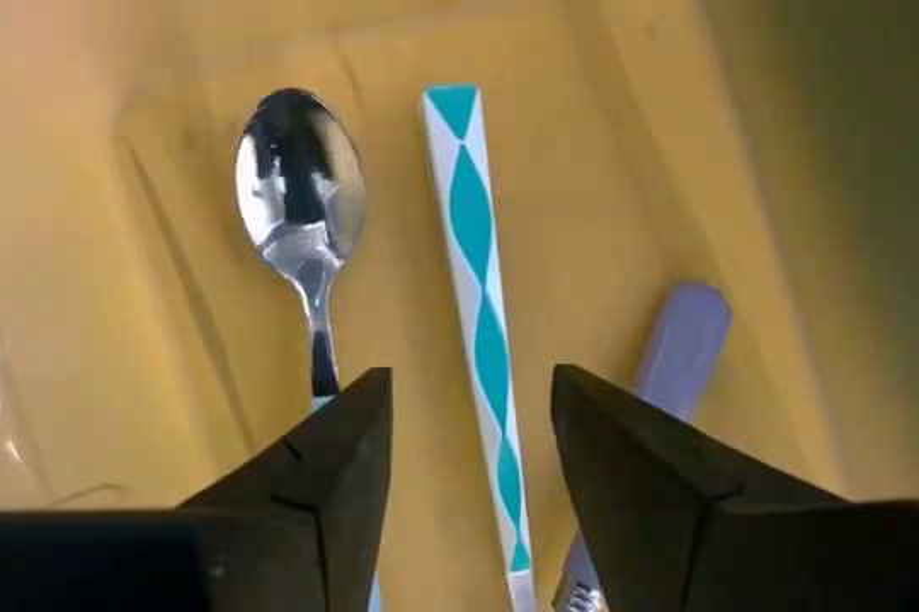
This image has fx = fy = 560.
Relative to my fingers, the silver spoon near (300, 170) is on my left.
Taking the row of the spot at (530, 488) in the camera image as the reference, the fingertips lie above it.
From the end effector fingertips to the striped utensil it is 3.1 centimetres.
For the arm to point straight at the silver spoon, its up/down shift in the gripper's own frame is 4.0 centimetres up.
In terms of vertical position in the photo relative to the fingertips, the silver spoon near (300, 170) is further up.
